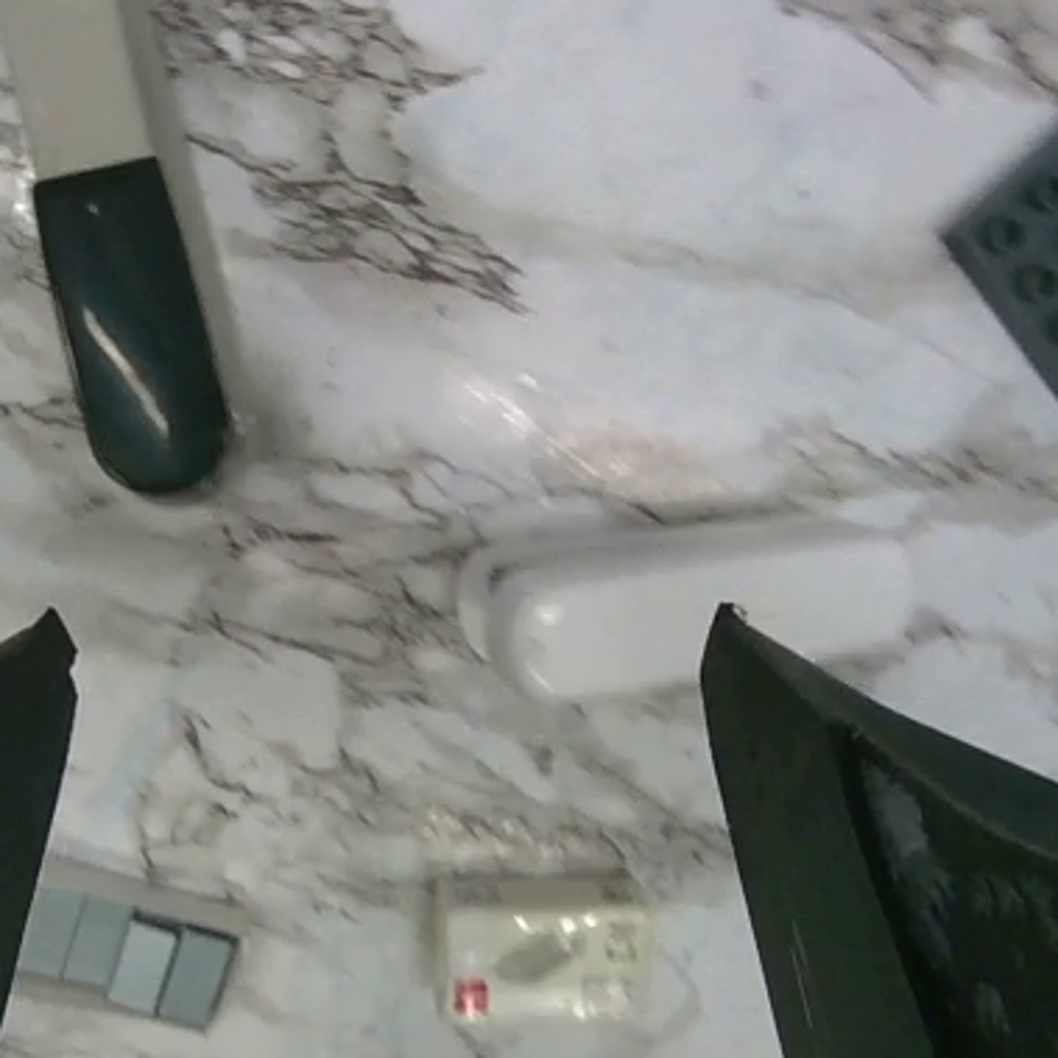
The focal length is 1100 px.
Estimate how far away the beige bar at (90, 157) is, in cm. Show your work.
Real size ~ 2.8 cm
Opposite edges: (34, 170), (176, 138)
Apparent size = sqrt((176 - 34)**2 + (170 - 138)**2) = 146 px
Depth = focal length * real size / apparent size = 1100 * 2.8 / 146 = 21.1 cm
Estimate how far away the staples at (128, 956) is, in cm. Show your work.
Real size ~ 3.1 cm
Opposite edges: (114, 1009), (149, 886)
Apparent size = sqrt((149 - 114)**2 + (1009 - 886)**2) = 128 px
Depth = focal length * real size / apparent size = 1100 * 3.1 / 128 = 26.6 cm
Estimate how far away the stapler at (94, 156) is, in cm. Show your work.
Real size ~ 2.8 cm
Opposite edges: (34, 170), (176, 139)
Apparent size = sqrt((176 - 34)**2 + (170 - 139)**2) = 145 px
Depth = focal length * real size / apparent size = 1100 * 2.8 / 145 = 21.2 cm
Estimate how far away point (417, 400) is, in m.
0.272
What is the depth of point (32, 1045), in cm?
28.2
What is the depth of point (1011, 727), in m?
0.308
